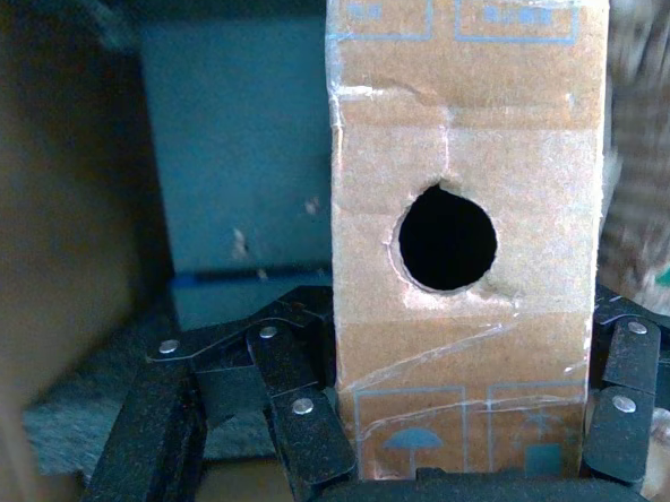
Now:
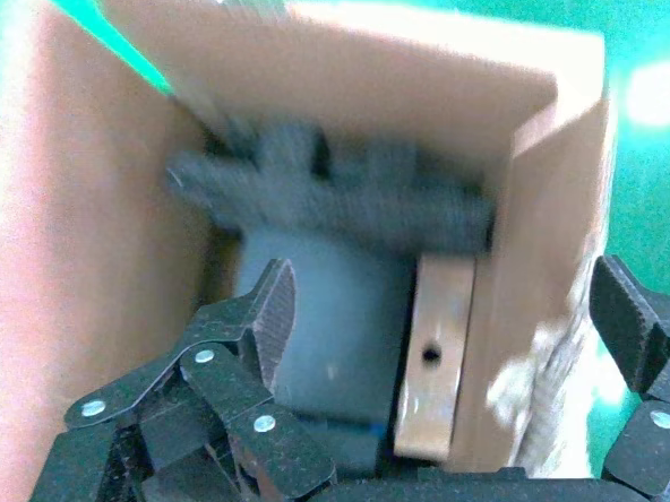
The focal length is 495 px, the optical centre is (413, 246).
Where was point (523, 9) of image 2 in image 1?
out of view
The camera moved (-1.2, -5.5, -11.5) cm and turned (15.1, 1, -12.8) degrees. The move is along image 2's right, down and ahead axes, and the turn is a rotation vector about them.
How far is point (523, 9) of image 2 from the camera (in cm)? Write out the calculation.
Match in image 1: out of view, so can't triangulate
Estimated depth ~ 42.2 cm
